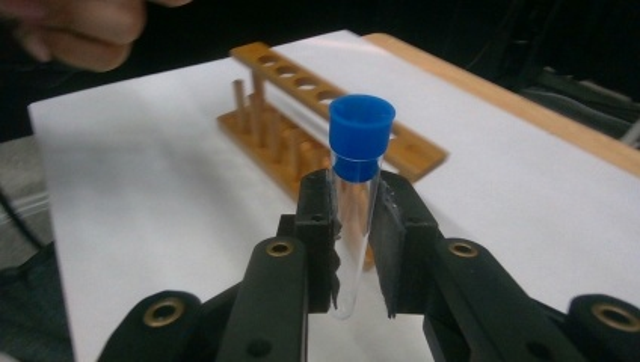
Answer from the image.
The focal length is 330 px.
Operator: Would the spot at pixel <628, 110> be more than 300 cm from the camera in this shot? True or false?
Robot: False
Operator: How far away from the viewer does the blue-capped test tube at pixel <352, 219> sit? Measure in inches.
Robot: 3.1 in
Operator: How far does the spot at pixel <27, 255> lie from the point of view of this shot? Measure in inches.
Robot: 38.4 in
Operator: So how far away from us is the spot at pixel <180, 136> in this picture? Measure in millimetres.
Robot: 369 mm
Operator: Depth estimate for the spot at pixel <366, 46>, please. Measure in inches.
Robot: 22.5 in
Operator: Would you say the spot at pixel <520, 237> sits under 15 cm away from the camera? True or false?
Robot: False
